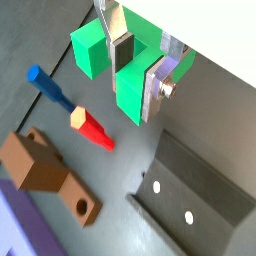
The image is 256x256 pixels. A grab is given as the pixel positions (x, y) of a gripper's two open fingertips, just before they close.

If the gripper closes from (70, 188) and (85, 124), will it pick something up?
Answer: No

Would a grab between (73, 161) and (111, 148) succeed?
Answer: No

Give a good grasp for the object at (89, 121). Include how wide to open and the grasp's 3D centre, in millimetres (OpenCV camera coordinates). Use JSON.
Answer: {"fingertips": [[81, 146], [99, 111]], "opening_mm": 44, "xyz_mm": [-47, 0, 212]}

